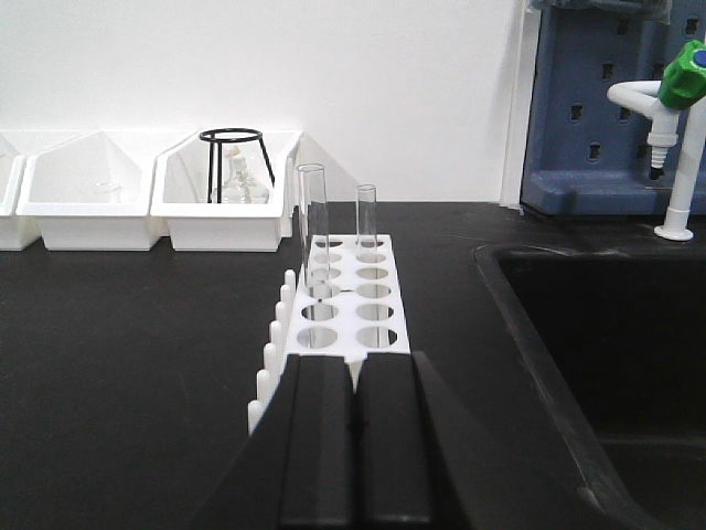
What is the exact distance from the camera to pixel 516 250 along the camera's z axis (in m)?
0.676

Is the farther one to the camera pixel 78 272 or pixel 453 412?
pixel 78 272

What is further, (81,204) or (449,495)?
(81,204)

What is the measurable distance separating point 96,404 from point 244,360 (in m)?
0.112

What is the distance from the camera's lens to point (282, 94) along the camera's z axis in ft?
2.663

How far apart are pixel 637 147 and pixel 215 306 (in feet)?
2.088

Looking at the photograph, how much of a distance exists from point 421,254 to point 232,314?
24.9 centimetres

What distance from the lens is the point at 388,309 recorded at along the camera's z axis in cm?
34.2

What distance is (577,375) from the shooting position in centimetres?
71.4

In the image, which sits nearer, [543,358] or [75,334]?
[543,358]

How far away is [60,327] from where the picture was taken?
0.507 m

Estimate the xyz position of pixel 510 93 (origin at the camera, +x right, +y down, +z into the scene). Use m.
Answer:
(0.230, -0.226, 0.802)

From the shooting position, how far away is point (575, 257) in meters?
0.662

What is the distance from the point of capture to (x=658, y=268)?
0.661 meters

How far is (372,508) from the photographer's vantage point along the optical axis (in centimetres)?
7.3

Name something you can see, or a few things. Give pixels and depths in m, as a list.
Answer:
- black countertop [132,331]: 0.499 m
- rack [359,315]: 0.340 m
- sink [596,331]: 0.691 m
- test tube [312,237]: 0.349 m

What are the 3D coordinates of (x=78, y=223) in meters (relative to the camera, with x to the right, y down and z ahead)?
(-0.326, -0.029, 0.659)

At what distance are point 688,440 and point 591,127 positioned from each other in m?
0.438
